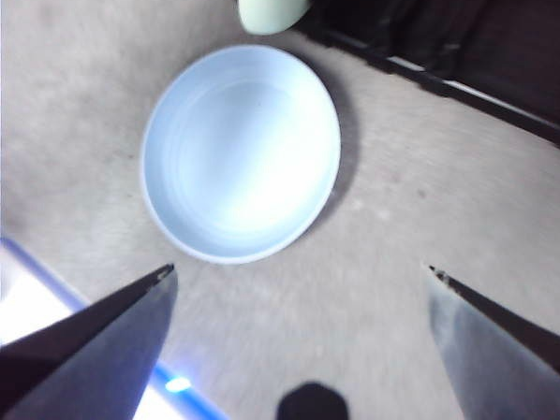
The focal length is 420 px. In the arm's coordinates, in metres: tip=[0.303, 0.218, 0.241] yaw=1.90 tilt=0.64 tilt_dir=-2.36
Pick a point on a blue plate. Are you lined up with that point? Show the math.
Blue plate: at (242, 153)
Going straight down, the gripper lands at: (390, 279)
Gap right in the picture: about -0.138 m
Gap up in the picture: about 0.117 m
Picture right, in the arm's axes = (cos(yaw), sin(yaw)) = (cos(1.90), sin(1.90)) = (-0.323, 0.946)
Picture up, in the arm's axes = (-sin(yaw), cos(yaw)) = (-0.946, -0.323)
Move = gap right * picture right + gap up * picture up = -0.138 * (-0.323, 0.946) + 0.117 * (-0.946, -0.323) = (-0.066, -0.168) m
Goal = tip + move = (0.303, 0.218) + (-0.066, -0.168) = (0.237, 0.050) m
Length of the move = sqrt((-0.066)^2 + (-0.168)^2) = 0.180 m
Lined up (within 0.02 m)? 0.180 >= 0.02, so no
